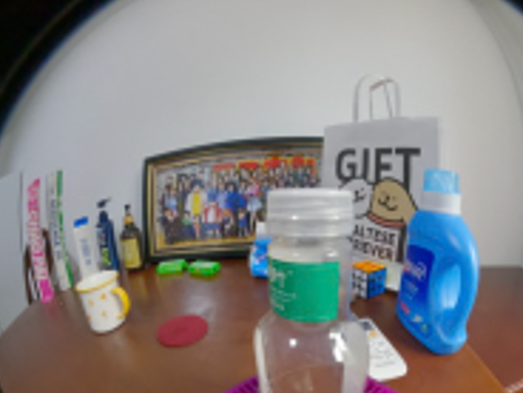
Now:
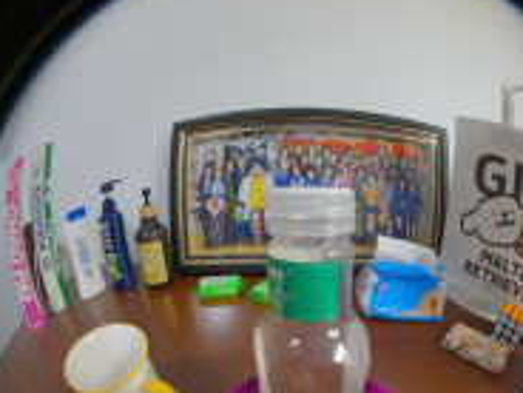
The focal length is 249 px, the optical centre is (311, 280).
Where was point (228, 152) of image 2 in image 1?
[180, 177]
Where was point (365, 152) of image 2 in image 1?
[270, 167]
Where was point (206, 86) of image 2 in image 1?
[165, 129]
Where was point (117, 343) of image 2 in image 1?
[104, 281]
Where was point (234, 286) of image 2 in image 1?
[179, 265]
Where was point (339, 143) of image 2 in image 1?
[251, 163]
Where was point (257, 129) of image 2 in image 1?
[198, 159]
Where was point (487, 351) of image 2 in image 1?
hidden
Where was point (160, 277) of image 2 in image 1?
[136, 263]
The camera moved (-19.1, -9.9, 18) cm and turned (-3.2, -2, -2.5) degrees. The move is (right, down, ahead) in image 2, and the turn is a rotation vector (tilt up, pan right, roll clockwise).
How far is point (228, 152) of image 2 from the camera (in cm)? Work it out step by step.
Same point in image 1: (180, 177)
Lens distortion: too large to triangulate
Depth by eye ≈ 44.0 cm
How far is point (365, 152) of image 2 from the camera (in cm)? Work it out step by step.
Same point in image 1: (270, 167)
Lens distortion: too large to triangulate
Depth by eye ≈ 45.5 cm
